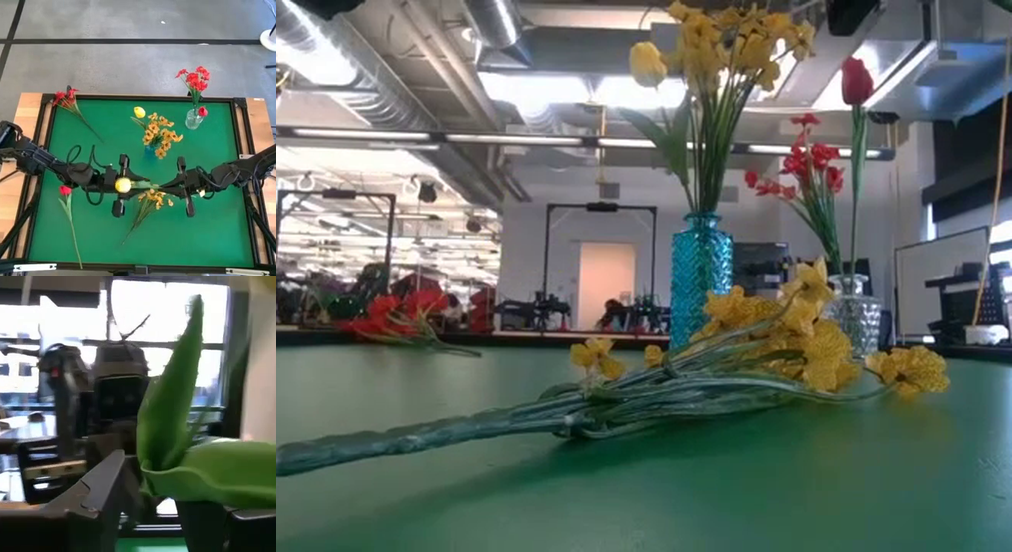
Input: How distant is the green leaf at (248,471) from the gripper fingertips?
Output: 4.6 centimetres from the fingertips.
